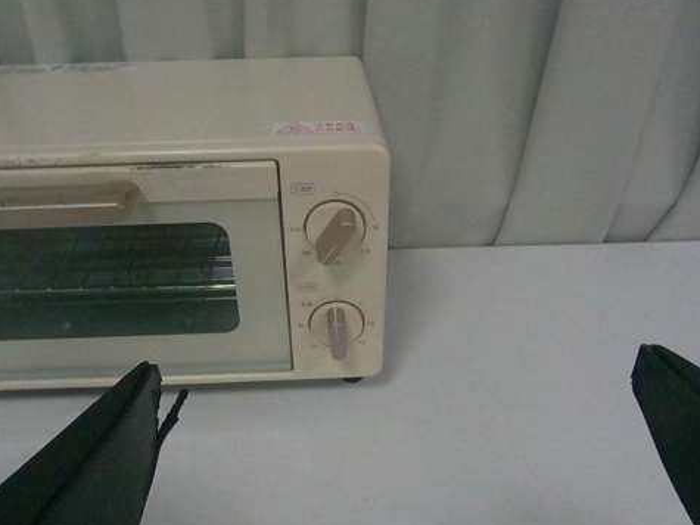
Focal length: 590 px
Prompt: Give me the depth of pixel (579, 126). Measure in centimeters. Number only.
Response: 52.4

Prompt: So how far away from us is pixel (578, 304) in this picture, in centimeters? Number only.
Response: 55.1

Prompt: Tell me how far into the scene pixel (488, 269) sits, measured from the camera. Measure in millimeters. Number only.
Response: 596

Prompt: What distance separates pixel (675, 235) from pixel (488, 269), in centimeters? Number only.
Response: 21.3

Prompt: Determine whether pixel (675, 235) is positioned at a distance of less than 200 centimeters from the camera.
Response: Yes

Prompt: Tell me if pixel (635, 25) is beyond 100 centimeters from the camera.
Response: No

